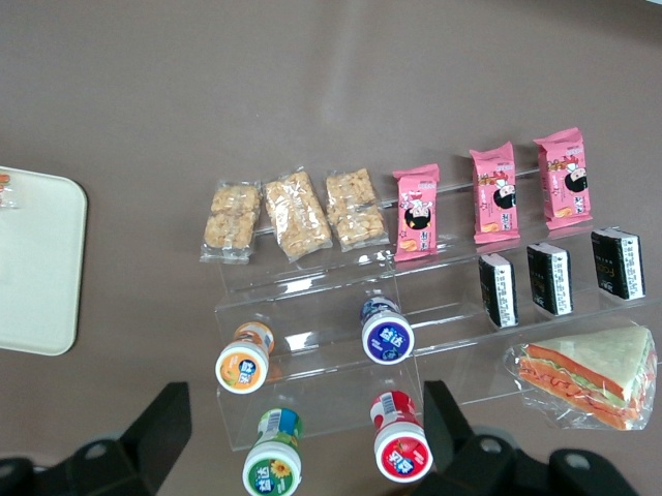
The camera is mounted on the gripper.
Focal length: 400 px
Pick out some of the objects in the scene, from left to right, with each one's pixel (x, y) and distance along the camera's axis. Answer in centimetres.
1. white plastic tray: [41, 240], 57.0 cm
2. wrapped rice cracker snack: [300, 225], 53.1 cm
3. clear acrylic display stand: [319, 368], 46.4 cm
4. pink snack package: [417, 187], 50.2 cm
5. pink snack package: [497, 220], 50.8 cm
6. black small box: [497, 273], 43.9 cm
7. black small box: [549, 270], 44.0 cm
8. pink snack package: [561, 155], 50.3 cm
9. wrapped sandwich: [608, 375], 35.7 cm
10. black small box: [618, 255], 44.1 cm

